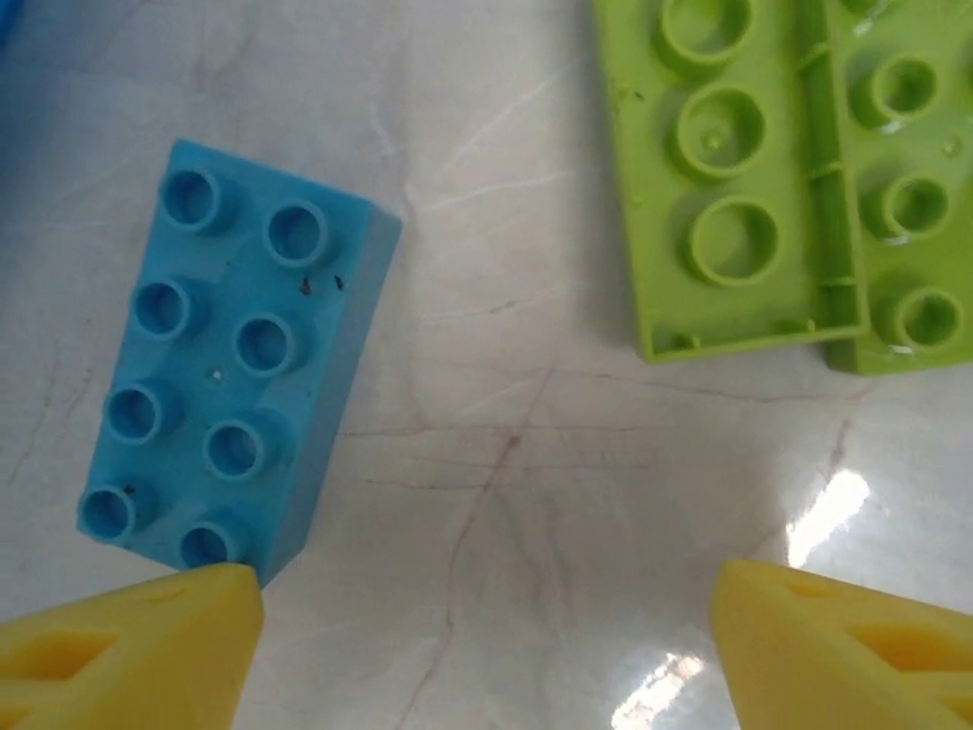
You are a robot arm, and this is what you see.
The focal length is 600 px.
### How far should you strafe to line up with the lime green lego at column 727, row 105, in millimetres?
For the fingers to line up with the lime green lego at column 727, row 105, the hand should shift 36 mm to the right.

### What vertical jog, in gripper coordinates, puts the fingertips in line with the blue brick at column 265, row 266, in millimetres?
The up/down move of the end effector in its own frame that lines it up with the blue brick at column 265, row 266 is 47 mm up.

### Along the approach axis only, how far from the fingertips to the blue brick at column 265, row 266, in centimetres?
The along-axis distance from the fingertips to the blue brick at column 265, row 266 works out to 1.7 cm.

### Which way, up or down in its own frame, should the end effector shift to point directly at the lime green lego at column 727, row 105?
In the gripper's frame, the vertical direction toward the lime green lego at column 727, row 105 is up.

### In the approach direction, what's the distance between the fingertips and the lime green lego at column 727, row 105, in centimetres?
The approach depth from the fingertips to the lime green lego at column 727, row 105 is about 2.6 cm.

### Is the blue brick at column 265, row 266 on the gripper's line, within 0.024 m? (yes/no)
no

